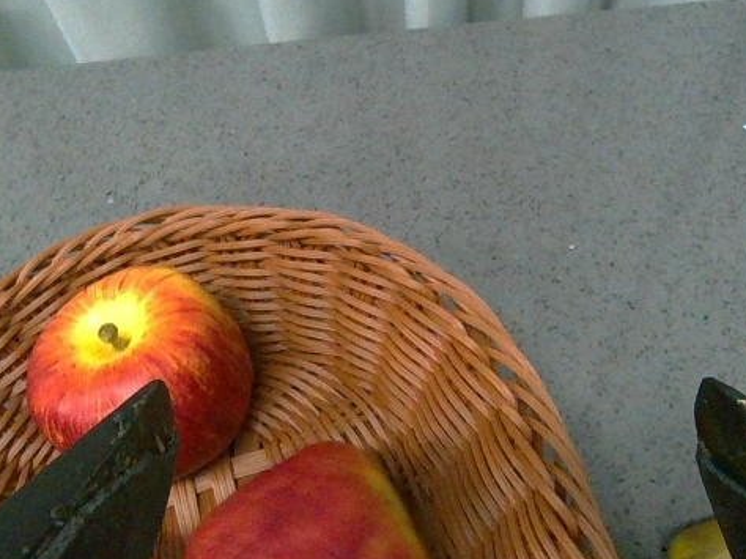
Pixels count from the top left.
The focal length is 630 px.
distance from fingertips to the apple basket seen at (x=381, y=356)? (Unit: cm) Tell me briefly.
roughly 14 centimeters
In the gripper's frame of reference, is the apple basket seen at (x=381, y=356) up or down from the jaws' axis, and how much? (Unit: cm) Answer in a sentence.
Move the gripper 8 centimeters down.
